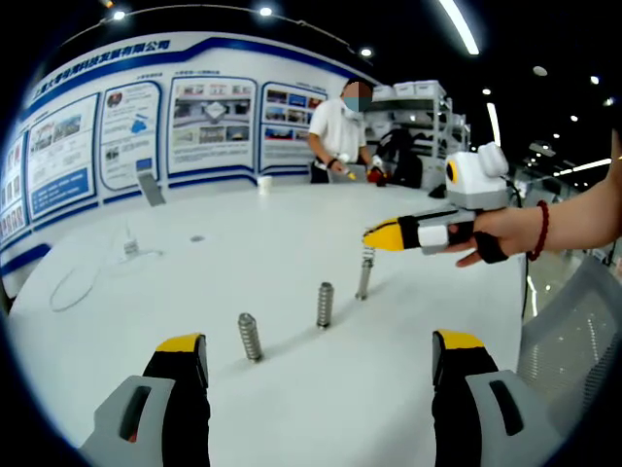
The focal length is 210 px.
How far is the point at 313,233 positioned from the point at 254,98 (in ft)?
6.996

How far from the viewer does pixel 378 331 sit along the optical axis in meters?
0.214

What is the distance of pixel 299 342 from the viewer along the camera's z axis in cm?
19.8

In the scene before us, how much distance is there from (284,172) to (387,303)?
7.892 ft

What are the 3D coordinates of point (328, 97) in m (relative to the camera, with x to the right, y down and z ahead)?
(0.169, -1.961, 2.389)

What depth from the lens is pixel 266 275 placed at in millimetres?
317

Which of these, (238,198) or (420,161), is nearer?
(238,198)

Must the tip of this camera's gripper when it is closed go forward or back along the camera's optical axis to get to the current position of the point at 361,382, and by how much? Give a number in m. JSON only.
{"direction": "forward", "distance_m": 0.036}

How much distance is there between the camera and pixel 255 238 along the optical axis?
17.78 inches

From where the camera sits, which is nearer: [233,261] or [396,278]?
[396,278]

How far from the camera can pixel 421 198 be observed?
1134 mm

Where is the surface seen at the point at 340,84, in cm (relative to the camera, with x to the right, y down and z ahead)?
(36.6, -228.3, 241.2)

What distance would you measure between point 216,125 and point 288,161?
995 millimetres

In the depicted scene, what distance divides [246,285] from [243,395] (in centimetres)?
17.5

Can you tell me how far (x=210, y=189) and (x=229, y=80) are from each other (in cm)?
122.8

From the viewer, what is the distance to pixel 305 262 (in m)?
0.366

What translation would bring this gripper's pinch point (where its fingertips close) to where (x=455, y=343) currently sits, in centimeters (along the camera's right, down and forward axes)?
(6.6, -0.6, -4.0)

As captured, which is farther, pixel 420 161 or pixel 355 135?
pixel 420 161

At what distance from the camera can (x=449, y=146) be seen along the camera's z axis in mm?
2607

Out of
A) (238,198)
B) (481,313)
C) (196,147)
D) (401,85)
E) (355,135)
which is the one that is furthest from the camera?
(401,85)

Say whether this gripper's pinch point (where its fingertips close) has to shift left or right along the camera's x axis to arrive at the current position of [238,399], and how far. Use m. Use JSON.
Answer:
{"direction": "left", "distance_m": 0.070}

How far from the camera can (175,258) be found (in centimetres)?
34.1

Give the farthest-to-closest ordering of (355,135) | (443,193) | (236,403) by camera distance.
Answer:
(355,135) > (443,193) > (236,403)

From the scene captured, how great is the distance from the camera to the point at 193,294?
25.4cm

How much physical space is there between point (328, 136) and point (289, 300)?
1448 mm

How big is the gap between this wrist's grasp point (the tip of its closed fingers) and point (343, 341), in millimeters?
104

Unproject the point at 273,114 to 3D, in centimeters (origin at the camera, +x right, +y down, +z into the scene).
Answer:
(-48.9, -143.8, 204.2)
